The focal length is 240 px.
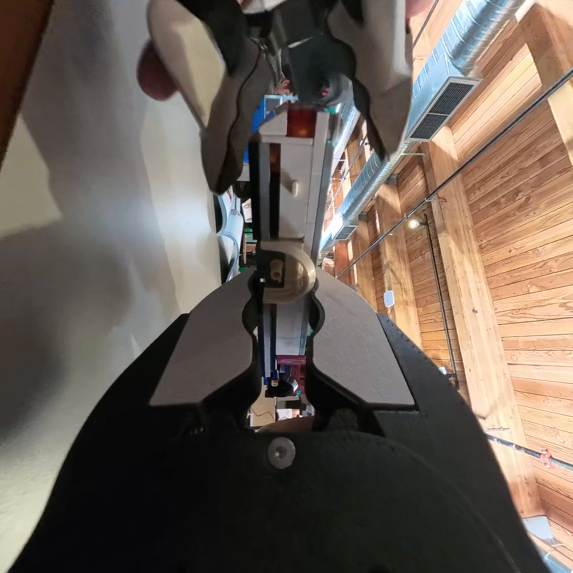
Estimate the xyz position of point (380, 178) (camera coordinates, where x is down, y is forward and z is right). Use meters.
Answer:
(-1.589, 3.521, 1.379)

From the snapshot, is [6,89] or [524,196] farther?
[524,196]

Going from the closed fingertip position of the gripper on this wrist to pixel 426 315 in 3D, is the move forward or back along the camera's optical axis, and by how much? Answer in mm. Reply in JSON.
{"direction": "forward", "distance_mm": 3447}

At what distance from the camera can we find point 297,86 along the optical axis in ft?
0.651

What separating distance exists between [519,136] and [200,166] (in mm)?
3392

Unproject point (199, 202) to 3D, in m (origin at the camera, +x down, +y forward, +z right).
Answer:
(-0.093, 0.266, -0.096)

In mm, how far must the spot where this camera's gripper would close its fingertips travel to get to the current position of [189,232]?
133

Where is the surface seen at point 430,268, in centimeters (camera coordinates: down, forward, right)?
(-26.6, 353.6, 211.8)

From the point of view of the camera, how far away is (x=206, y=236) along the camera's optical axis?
1.020 feet

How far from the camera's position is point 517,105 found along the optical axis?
2.367 meters

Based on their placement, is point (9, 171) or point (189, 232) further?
point (189, 232)

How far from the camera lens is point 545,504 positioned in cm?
212.2

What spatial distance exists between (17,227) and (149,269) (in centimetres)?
7.9

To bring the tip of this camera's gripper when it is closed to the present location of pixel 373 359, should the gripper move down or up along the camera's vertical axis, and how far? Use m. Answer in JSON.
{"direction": "down", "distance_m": 0.031}

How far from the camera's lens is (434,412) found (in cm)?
6.1

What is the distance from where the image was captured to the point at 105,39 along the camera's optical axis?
0.333ft

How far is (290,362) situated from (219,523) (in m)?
0.102

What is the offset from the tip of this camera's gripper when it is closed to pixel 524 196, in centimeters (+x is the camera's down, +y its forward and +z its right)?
(-85.0, 214.2, 226.2)

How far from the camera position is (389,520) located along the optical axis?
0.041 m

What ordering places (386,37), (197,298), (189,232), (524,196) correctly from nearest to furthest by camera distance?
(386,37)
(189,232)
(197,298)
(524,196)

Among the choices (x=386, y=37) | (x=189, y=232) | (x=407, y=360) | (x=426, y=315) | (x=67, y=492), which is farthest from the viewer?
(x=426, y=315)

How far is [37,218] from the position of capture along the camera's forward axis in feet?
0.231

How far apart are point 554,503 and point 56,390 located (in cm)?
358.2

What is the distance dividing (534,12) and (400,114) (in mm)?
3371

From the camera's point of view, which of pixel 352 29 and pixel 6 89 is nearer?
pixel 6 89

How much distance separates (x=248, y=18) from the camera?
0.131 metres

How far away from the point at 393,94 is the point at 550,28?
3.214 m
